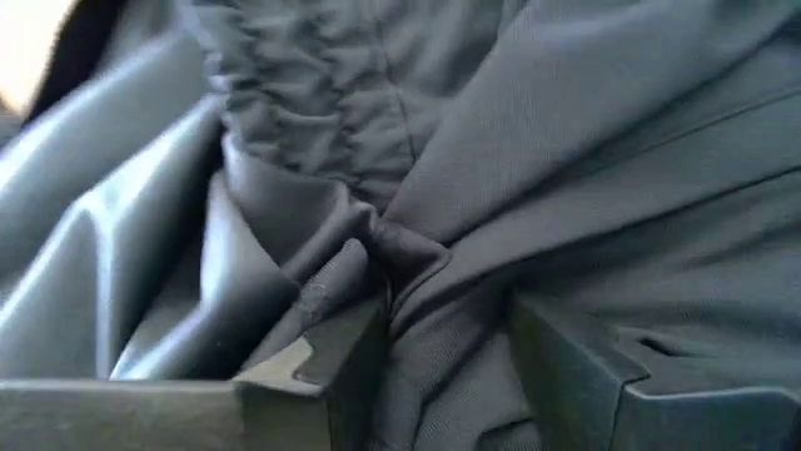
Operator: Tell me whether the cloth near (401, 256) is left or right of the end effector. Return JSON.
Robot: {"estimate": "left"}
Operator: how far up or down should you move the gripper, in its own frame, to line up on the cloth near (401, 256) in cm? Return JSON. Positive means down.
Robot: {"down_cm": -1.7}
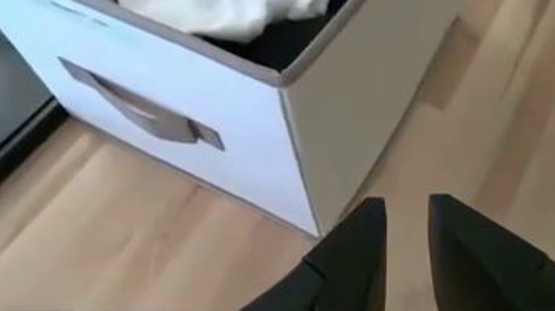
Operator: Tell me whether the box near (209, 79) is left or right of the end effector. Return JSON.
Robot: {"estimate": "left"}
